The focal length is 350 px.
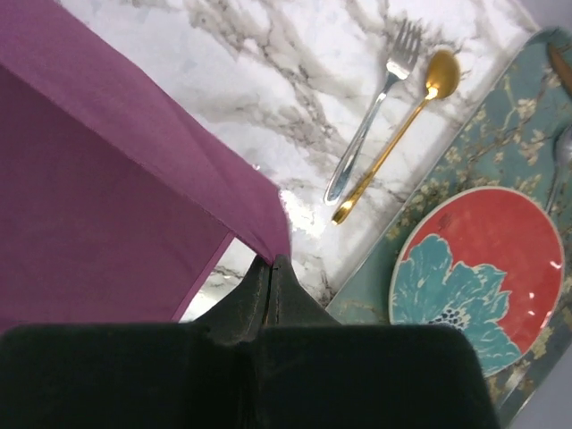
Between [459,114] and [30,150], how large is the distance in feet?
1.288

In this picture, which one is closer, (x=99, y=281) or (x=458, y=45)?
(x=99, y=281)

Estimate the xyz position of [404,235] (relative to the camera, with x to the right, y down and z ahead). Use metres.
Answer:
(0.122, 0.020, 0.368)

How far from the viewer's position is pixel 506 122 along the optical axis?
37.3 centimetres

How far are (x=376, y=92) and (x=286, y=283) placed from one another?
11.16 inches

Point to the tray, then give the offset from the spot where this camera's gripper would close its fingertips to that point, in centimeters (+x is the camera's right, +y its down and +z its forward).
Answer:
(465, 152), offset (19.3, -8.7, 21.9)

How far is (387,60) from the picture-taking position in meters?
0.337

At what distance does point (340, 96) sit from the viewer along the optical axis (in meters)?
0.332

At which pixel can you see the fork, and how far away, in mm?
[370,116], 342 mm

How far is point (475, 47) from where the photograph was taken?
356 mm

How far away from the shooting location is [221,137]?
313mm

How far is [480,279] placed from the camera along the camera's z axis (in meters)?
0.386

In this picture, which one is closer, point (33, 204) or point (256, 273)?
point (256, 273)

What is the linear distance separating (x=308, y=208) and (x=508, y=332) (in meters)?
0.279

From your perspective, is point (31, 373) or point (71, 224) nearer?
point (31, 373)

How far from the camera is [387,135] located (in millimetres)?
350

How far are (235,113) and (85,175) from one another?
13.3 centimetres

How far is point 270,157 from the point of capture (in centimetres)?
32.6

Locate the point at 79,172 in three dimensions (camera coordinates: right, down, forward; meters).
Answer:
(-0.165, -0.034, 0.274)
